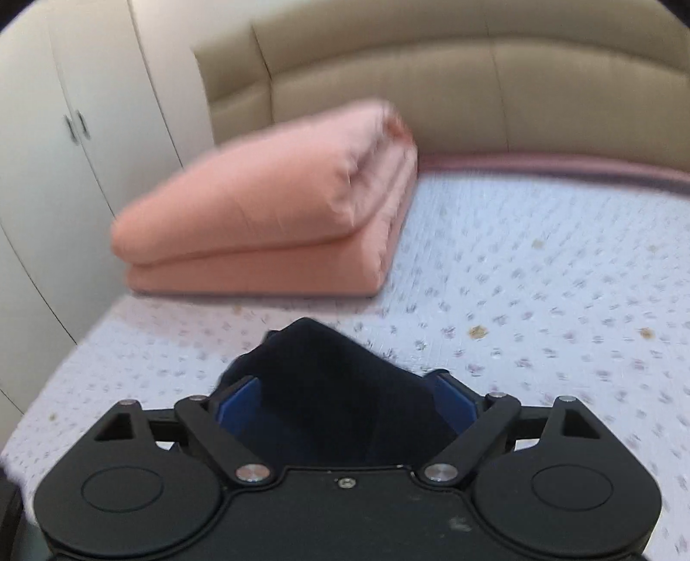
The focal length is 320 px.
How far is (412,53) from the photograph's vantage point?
691 mm

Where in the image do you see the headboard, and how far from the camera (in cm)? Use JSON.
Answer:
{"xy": [431, 86], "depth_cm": 71.3}

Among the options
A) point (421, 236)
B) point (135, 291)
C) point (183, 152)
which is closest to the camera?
point (421, 236)

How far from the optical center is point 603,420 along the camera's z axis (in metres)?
0.21

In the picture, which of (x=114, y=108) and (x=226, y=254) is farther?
(x=114, y=108)

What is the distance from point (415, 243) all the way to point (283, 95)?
758mm

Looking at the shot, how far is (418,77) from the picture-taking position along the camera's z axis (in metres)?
0.71

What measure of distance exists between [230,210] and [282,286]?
137 millimetres

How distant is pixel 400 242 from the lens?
52.2cm

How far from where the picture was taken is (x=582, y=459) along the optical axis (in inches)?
1.97

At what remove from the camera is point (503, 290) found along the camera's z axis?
37.3 centimetres

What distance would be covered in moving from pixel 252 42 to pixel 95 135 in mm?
829

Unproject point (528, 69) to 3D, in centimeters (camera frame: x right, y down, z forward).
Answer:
(48.1, -61.9, 58.9)

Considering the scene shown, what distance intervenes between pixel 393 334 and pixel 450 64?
0.78 metres

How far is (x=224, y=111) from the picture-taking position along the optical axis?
3.159ft

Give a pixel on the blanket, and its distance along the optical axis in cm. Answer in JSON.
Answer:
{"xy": [268, 233], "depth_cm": 42.8}

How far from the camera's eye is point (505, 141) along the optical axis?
0.70 m

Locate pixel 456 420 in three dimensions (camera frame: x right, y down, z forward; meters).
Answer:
(0.039, 0.042, 0.105)

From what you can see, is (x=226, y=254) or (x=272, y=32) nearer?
(x=226, y=254)
